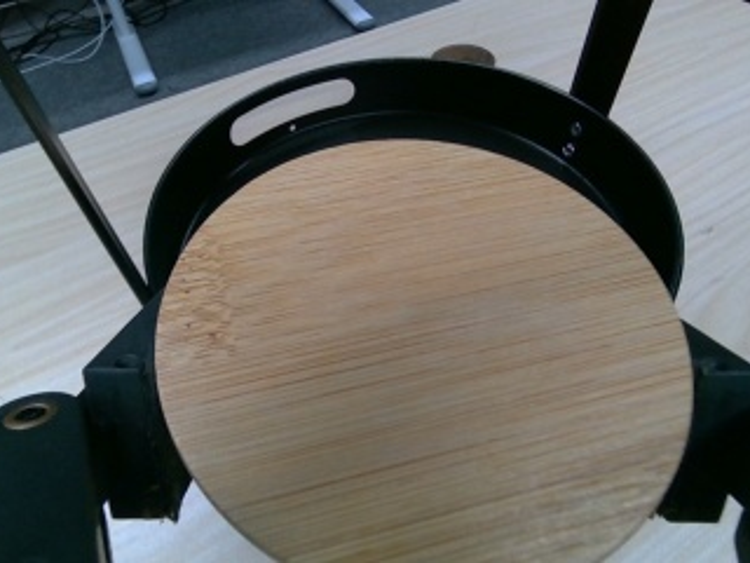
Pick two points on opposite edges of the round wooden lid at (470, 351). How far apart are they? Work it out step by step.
True size ≈ 7.4 cm
Edges: (158, 348), (687, 354)
Size in the image = √((687 − 158)² + (354 − 348)²) = 529 px
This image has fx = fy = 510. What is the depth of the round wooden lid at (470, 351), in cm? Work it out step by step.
Depth = focal length × true size / size in the image = 510 × 7.4 / 529 = 7.1 cm
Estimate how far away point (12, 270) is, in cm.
28.8
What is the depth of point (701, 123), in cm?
33.1
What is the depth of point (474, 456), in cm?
6.4
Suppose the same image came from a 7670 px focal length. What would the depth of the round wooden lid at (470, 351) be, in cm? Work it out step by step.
Depth = focal length × true size / size in the image = 7670 × 7.4 / 529 = 107.3 cm
